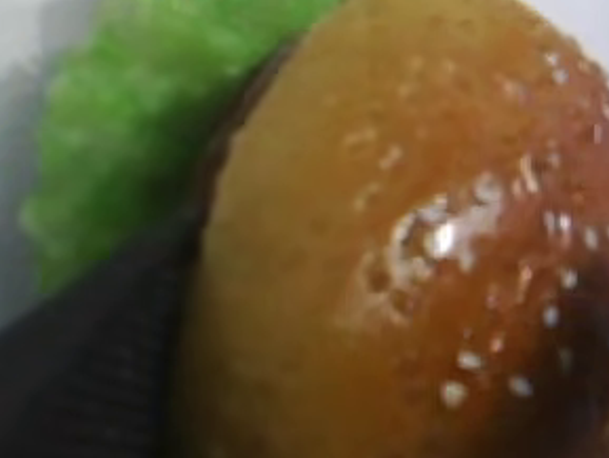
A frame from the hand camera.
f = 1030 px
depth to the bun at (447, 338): 9.9 cm
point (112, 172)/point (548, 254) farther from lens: point (112, 172)
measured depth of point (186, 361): 10.9 cm
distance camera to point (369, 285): 9.8 cm
